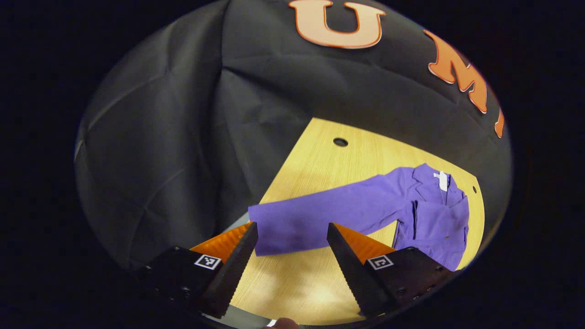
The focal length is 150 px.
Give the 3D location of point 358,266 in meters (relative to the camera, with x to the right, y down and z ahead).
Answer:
(0.043, 0.073, 0.067)

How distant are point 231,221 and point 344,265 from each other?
115.0 cm

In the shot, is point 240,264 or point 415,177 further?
point 415,177

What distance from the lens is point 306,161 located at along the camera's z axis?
444 millimetres

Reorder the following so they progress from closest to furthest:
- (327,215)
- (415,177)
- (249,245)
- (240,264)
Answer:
1. (240,264)
2. (249,245)
3. (327,215)
4. (415,177)

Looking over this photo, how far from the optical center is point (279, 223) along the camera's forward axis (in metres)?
0.294

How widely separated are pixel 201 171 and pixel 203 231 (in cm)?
39.3

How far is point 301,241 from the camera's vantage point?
0.864 feet

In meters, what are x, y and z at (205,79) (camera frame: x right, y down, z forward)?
(-0.352, -0.407, 0.411)

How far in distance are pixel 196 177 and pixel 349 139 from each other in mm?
670

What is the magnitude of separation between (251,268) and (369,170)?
0.436 metres

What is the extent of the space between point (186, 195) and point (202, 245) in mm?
563

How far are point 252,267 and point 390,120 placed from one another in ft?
2.287

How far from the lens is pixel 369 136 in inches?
21.59

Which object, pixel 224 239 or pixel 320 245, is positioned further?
pixel 320 245

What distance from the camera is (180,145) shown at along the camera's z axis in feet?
1.433

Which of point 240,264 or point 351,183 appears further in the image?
point 351,183

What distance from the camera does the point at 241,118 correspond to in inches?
25.81

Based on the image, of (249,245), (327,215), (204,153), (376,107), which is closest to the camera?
(249,245)

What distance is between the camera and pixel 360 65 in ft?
1.085

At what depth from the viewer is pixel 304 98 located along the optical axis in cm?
54.9

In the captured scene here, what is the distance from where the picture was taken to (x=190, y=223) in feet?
1.724

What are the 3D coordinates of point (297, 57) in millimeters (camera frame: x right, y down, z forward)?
(20, -452, 389)
